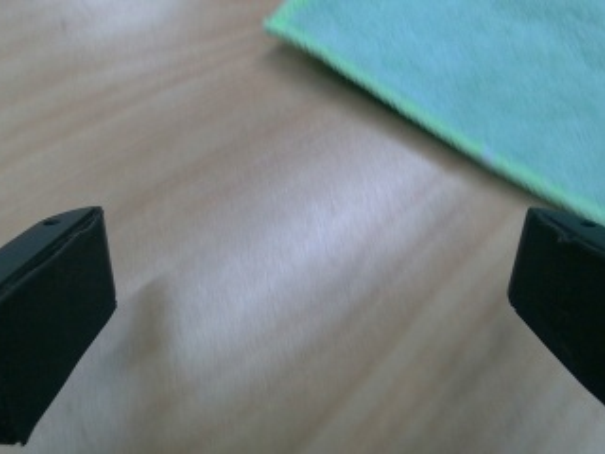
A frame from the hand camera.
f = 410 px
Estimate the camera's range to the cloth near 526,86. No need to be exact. 151 millimeters
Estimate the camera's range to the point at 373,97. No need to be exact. 144 millimeters
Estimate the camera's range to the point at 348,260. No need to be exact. 119 millimeters
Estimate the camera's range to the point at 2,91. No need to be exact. 134 millimeters
